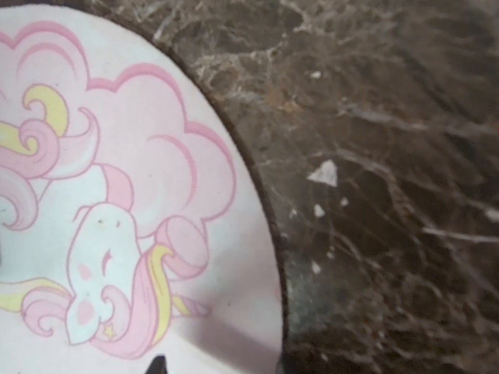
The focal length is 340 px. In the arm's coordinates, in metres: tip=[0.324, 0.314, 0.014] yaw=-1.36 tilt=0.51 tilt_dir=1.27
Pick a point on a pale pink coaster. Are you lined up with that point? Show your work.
Pale pink coaster: at (69, 150)
Spot straight below the gripper: (244, 327)
Gap right in the picture ≈ -0.067 m
Gap up in the picture ≈ 0.042 m
Picture right, in the arm's axes = (cos(yaw), sin(yaw)) = (cos(-1.36), sin(-1.36)) = (0.209, -0.978)
Picture up, in the arm's axes = (-sin(yaw), cos(yaw)) = (0.978, 0.209)
Move = gap right · picture right + gap up · picture up = -0.067 · (0.209, -0.978) + 0.042 · (0.978, 0.209) = (0.027, 0.074) m
Target = tip + move = (0.324, 0.314) + (0.027, 0.074) = (0.351, 0.388) m
Length of the move = √(0.027² + 0.074²) = 0.079 m
Lined up (within 0.02 m)? 0.079 ≥ 0.02, so no
